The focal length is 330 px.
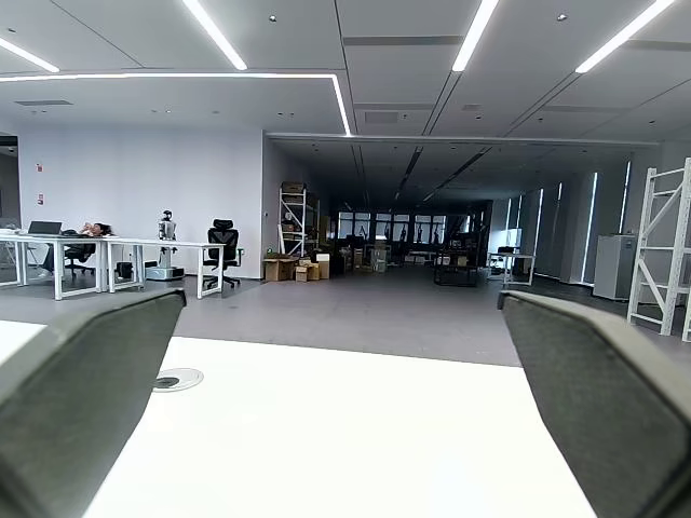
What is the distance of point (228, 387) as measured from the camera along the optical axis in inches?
14.72

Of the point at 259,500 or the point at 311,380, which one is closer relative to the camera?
the point at 259,500

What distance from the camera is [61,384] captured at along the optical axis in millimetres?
56

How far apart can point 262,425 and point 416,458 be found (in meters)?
0.140

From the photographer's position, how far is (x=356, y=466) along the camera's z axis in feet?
0.860

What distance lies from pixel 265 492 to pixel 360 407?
135 millimetres

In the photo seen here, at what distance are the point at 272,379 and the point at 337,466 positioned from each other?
0.526 ft

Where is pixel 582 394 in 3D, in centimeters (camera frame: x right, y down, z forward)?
(4.8, 2.3, 6.6)

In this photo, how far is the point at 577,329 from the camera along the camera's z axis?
6.6 centimetres

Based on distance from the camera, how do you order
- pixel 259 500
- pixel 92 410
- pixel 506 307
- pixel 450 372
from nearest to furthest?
pixel 92 410, pixel 506 307, pixel 259 500, pixel 450 372

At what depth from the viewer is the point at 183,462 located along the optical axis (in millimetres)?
258

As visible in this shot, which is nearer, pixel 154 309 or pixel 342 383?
pixel 154 309

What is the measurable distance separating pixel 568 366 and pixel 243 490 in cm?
24.4

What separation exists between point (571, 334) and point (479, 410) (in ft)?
1.073

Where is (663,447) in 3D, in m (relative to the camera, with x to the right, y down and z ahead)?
(0.050, 0.026, 0.050)

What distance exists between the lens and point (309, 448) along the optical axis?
279mm

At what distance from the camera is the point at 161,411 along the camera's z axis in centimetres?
32.1

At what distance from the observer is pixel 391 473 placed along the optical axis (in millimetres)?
258

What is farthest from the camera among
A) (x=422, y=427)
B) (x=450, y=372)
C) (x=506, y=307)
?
(x=450, y=372)

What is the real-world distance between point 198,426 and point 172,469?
51 mm

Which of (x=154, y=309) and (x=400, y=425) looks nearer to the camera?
(x=154, y=309)

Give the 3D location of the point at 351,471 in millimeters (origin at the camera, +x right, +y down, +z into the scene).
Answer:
(6, 152, 258)

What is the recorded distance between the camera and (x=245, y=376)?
1.321ft
